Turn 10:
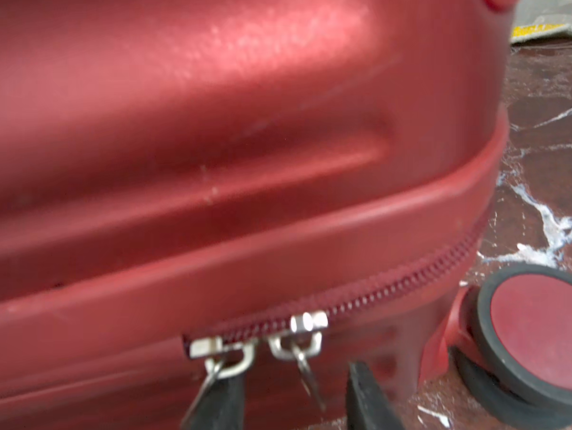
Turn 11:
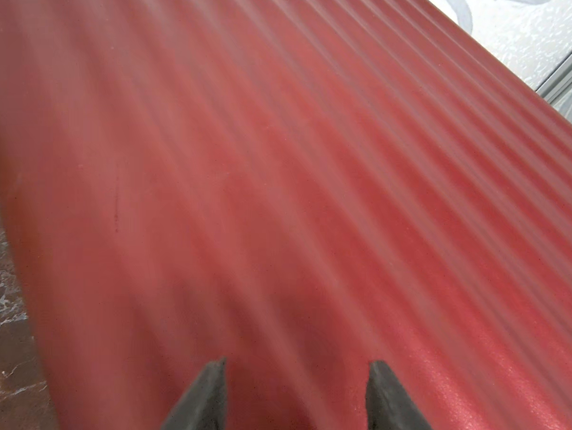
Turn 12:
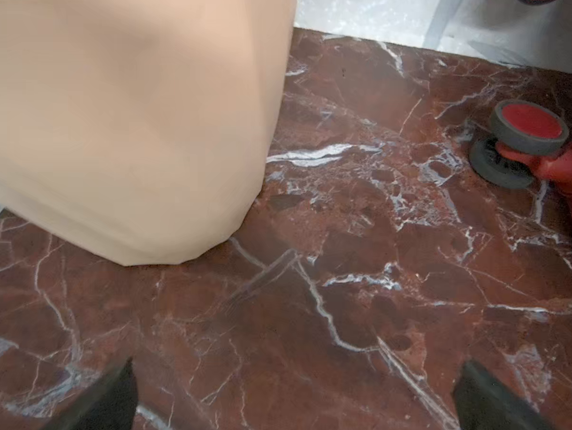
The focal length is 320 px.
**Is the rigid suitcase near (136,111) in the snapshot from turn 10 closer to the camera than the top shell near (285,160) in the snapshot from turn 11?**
Yes.

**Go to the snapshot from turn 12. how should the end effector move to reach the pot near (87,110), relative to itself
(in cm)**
5.9 centimeters left, 6.7 centimeters up and 3.0 centimeters forward.

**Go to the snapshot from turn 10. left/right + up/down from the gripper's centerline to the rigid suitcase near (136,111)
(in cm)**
2.7 centimeters left and 7.6 centimeters up.

